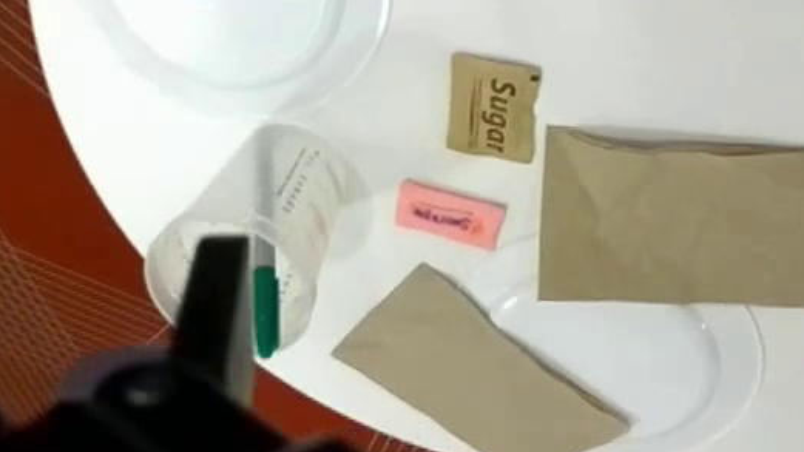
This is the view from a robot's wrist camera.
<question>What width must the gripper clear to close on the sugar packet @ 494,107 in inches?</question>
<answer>1.8 in.</answer>
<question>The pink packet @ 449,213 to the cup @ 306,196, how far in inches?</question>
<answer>3.4 in.</answer>
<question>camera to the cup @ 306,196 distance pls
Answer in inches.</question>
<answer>25.8 in.</answer>
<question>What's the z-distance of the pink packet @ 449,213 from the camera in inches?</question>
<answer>26.3 in.</answer>
